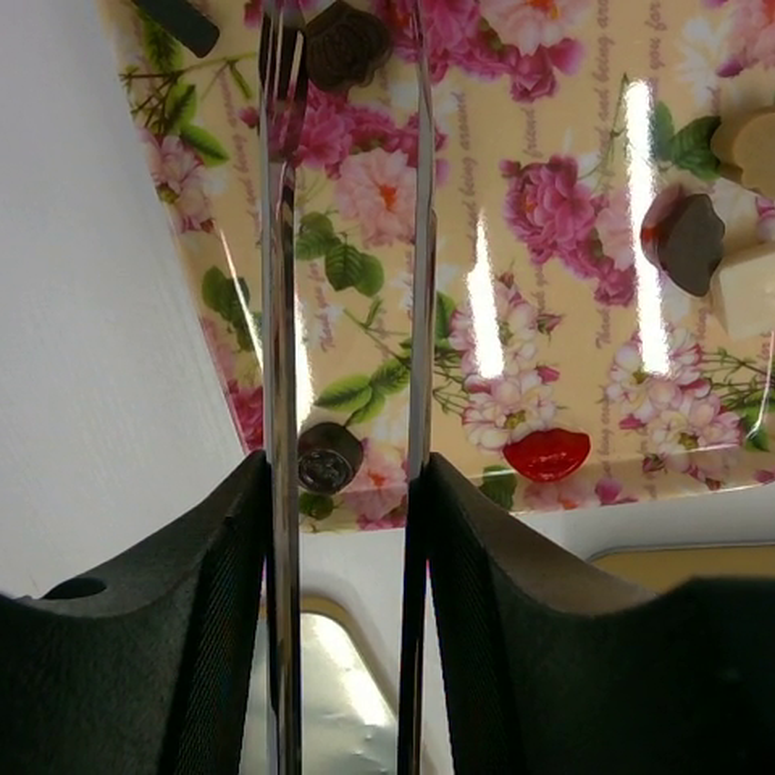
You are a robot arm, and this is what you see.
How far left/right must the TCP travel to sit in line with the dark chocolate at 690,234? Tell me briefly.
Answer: Something like 4.3 inches right.
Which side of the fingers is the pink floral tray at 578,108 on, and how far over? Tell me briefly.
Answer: It's 2.9 inches right.
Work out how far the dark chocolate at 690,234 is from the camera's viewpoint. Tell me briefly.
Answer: Depth: 7.9 inches.
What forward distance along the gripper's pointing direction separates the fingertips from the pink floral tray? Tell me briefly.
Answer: Estimated 4.4 inches.
